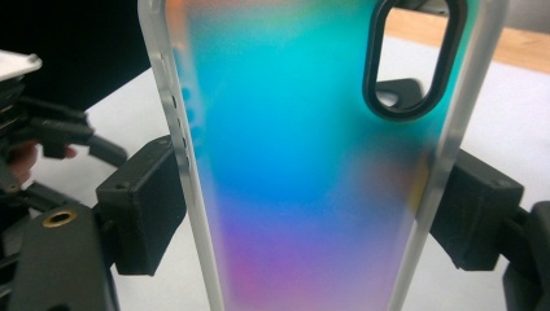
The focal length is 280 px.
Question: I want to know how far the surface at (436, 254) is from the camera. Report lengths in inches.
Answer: about 8 inches

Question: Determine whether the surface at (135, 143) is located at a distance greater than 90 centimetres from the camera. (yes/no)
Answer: no

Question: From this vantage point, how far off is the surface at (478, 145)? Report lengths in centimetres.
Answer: about 26 centimetres

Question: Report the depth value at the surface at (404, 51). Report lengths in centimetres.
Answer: about 37 centimetres

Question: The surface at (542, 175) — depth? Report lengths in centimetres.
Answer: about 23 centimetres

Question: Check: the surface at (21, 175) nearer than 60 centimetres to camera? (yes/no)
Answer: yes

